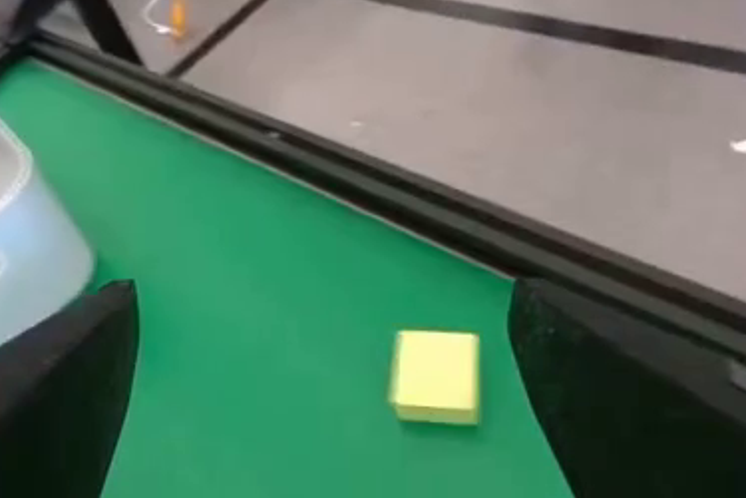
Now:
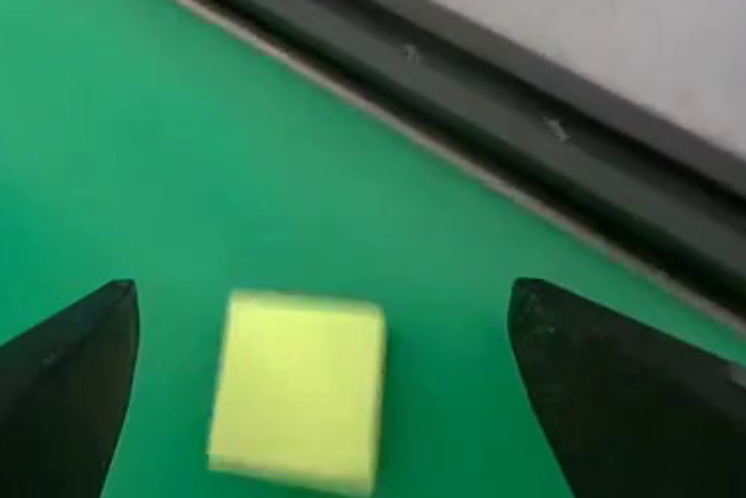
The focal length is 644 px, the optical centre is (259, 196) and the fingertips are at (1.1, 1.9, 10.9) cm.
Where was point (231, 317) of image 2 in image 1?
[402, 338]
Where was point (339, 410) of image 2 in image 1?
[458, 378]
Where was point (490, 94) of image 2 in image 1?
[549, 251]
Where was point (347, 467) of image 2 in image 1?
[464, 403]
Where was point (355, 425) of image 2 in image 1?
[467, 385]
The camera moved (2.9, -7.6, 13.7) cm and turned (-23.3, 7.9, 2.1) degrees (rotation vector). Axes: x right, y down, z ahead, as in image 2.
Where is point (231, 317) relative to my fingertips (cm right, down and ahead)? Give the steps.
Match in image 1: (402, 338)
Lens distortion: small
Corrected for the turn = (402, 338) rotated by (23.3, -7.9, -2.1) degrees = (310, 68)
Disparity in y = 68 - 317 = -249 px
Pixels from centre = 68 - 196 = -128 px
Depth = (focal length * move down - pixels from centre * move ahead) / disparity = (644 * (-7.6) - (-128) * 13.7) / (-249) = (-4894.4 - (-1753.6)) / (-249) = -3140.8 / (-249) = 12.6 cm
Right of the camera = (x - centre x) * depth / focal length = (231 - 259) * 12.6 / 644 = -0.5 cm
Down from the camera = (y - centre y) * depth / focal length = (317 - 196) * 12.6 / 644 = 2.4 cm
From the fingertips = (right, down, depth) - fingertips = (-0.5, 2.4, 12.6) - (1.1, 1.9, 10.9) = (-1.6, 0.5, 1.7) cm
If I closed now, would that point be between the fingertips? maybe
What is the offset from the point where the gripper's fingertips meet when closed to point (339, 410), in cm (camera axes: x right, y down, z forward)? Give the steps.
Match in image 1: (458, 378)
Lens distortion: small
Corrected for the turn = (458, 378) rotated by (23.3, -7.9, -2.1) degrees = (361, 104)
Disparity in y = 104 - 410 = -306 px
Pixels from centre = 104 - 196 = -92 px
Depth = (focal length * move down - pixels from centre * move ahead) / disparity = (644 * (-7.6) - (-92) * 13.7) / (-306) = (-4894.4 - (-1260.4)) / (-306) = -3634 / (-306) = 11.9 cm
Right of the camera = (x - centre x) * depth / focal length = (339 - 259) * 11.9 / 644 = 1.5 cm
Down from the camera = (y - centre y) * depth / focal length = (410 - 196) * 11.9 / 644 = 4.0 cm
From the fingertips = (right, down, depth) - fingertips = (1.5, 4.0, 11.9) - (1.1, 1.9, 10.9) = (0.4, 2.1, 1.0) cm
If I closed now, would that point be between the fingertips? no
